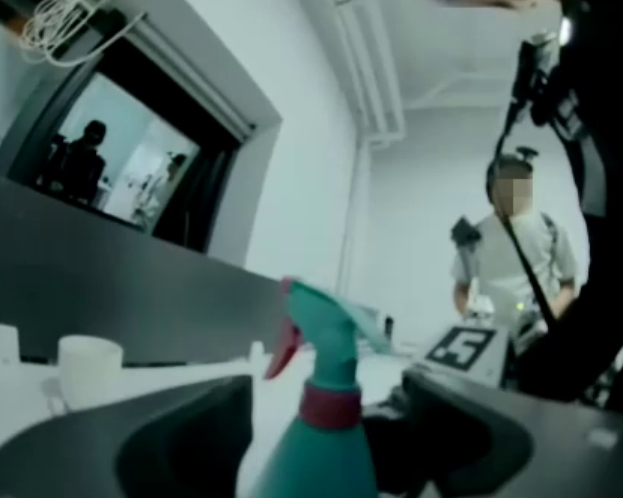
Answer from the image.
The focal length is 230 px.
Can you measure the point at column 342, row 218 to the point at column 434, row 345, in metres?
The estimated distance from the point at column 434, row 345 to the point at column 342, row 218 is 1.68 m.

How far off is the point at column 214, row 94 from the point at column 349, row 63, in metres?
Taking depth into account, the point at column 349, row 63 and the point at column 214, row 94 are 1.27 m apart.

Which one is closer up, the point at column 434, row 345 or the point at column 342, row 218?
Checking the point at column 434, row 345 against the point at column 342, row 218, the one with less depth is the point at column 434, row 345.

Along the viewing direction, how far away is the point at column 349, row 63, in metres?
The image puts the point at column 349, row 63 at a depth of 1.52 m.

Camera distance of the point at column 214, row 94, in metres?
Along the camera's viewing axis, the point at column 214, row 94 is 0.84 m out.

